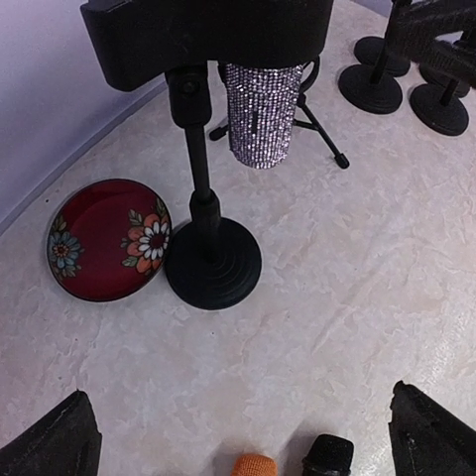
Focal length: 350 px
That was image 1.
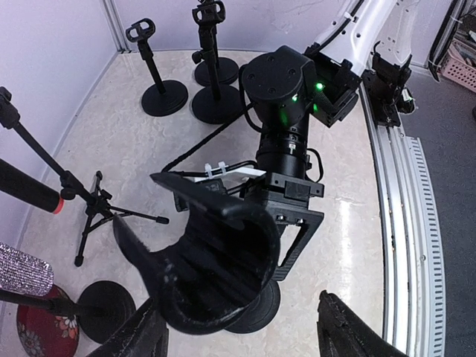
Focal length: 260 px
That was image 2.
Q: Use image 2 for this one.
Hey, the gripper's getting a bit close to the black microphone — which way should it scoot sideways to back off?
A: right
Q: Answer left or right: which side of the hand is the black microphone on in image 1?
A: right
